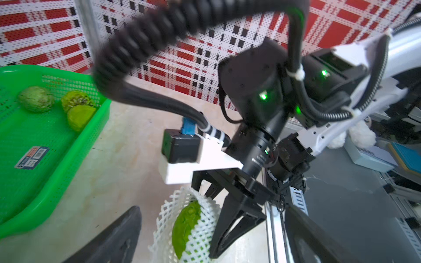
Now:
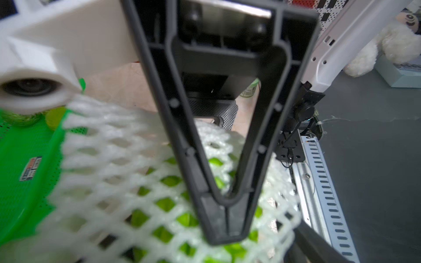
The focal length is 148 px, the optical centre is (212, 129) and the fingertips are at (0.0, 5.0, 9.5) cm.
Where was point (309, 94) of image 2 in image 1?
[308, 156]
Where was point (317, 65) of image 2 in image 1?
[317, 138]
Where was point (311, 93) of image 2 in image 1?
[309, 156]
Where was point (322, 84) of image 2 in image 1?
[318, 151]
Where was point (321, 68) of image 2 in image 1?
[320, 141]
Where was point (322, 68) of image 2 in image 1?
[320, 141]
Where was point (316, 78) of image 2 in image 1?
[316, 146]
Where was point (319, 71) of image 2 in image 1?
[318, 142]
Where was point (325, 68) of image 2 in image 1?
[322, 141]
